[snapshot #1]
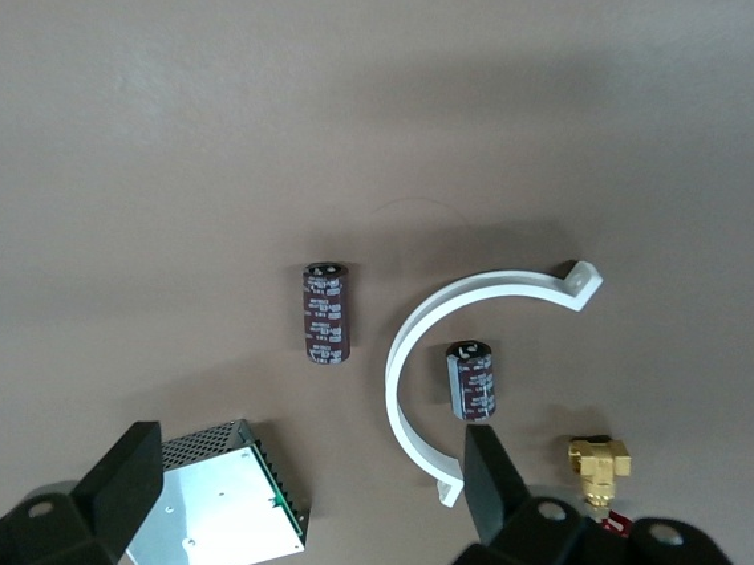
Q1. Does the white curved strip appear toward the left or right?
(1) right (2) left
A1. (1)

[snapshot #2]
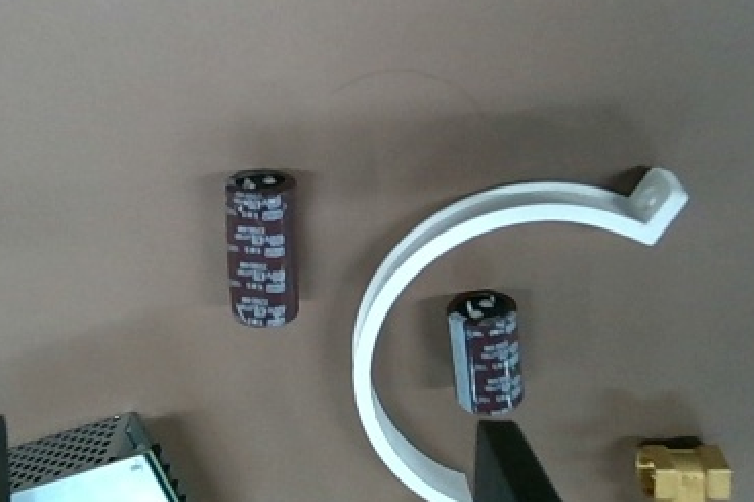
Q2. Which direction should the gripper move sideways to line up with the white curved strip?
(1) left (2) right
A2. (2)

